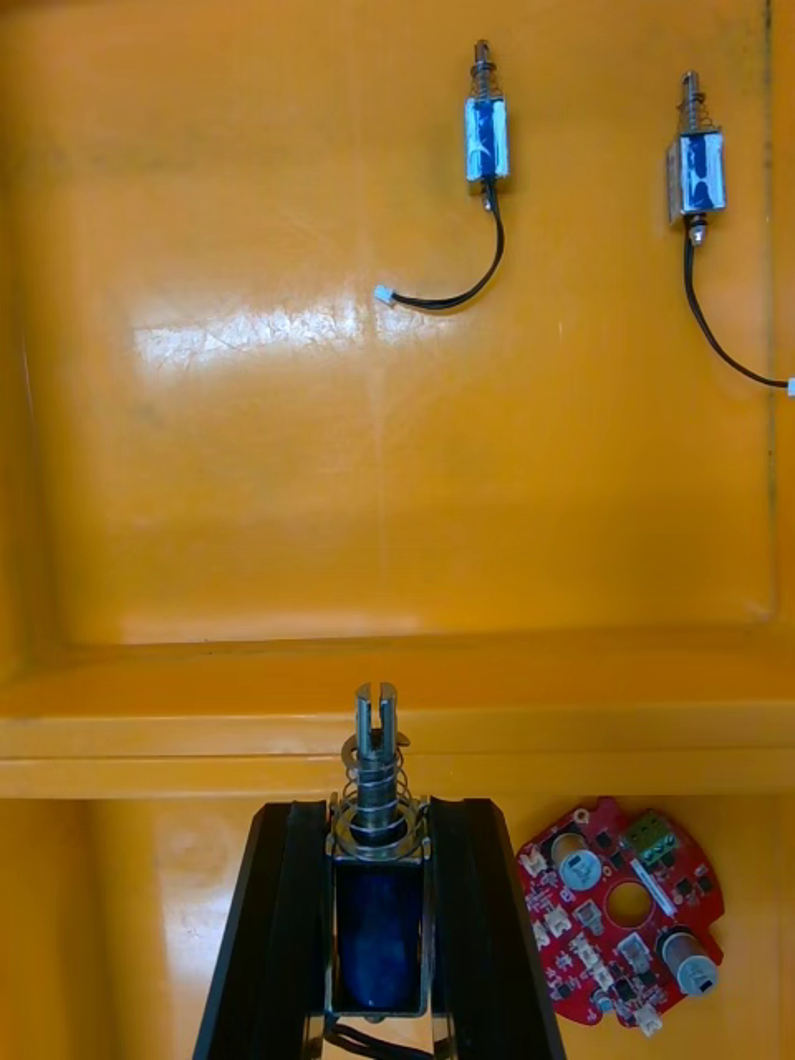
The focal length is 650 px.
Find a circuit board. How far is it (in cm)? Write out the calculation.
Position in the image: (588, 954)
Endpoints: (598, 803), (658, 1029)
Span in the image = sqrt((658 - 598)**2 + (1029 - 803)**2) = 234 px
Real span ~ 9.4 cm
Distance = focal length * real span / span in the image = 650 * 9.4 / 234 = 26.1 cm
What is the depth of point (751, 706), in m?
0.197
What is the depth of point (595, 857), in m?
0.249
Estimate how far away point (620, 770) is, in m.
0.204
